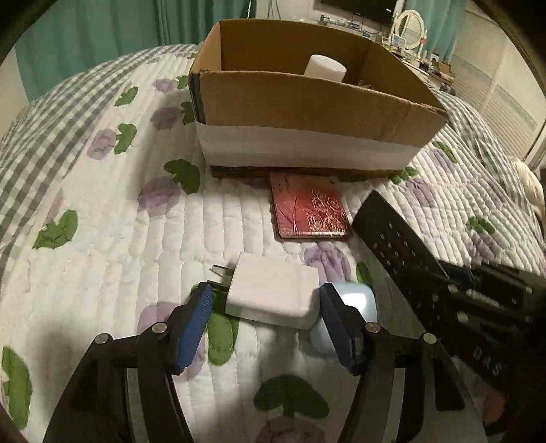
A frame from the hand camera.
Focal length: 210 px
Query: Give me the depth of the surface at (x=341, y=308). I need it in cm. No need to be exact.
Result: 9cm
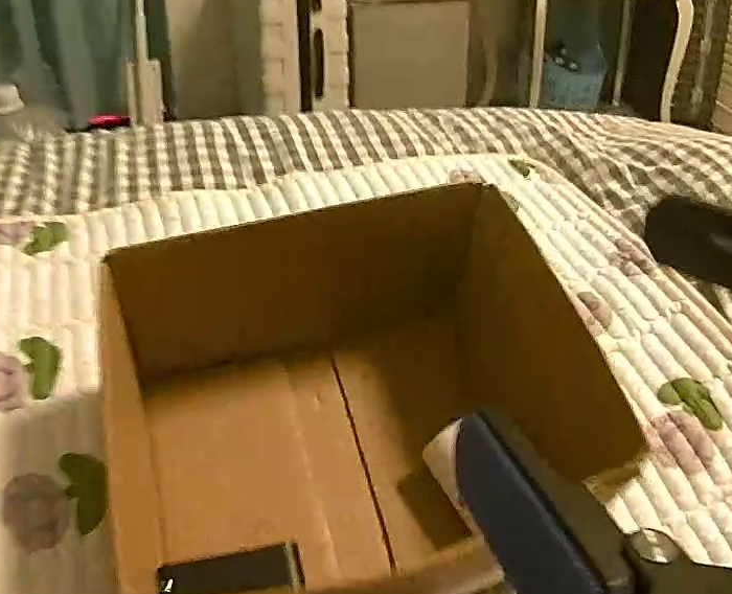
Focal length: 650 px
Query: Give me the depth of the surface at (x=291, y=6). I need it in cm. No need to be exact.
Result: 163cm
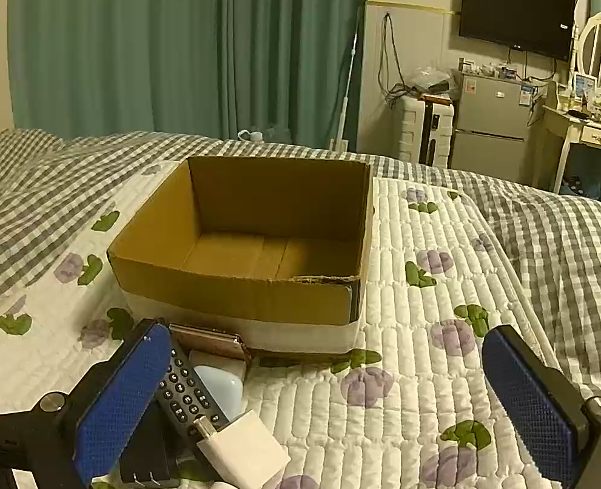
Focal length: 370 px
Query: Give me the depth of the surface at (x=447, y=247). I need it in cm. No need to be exact.
Result: 44cm
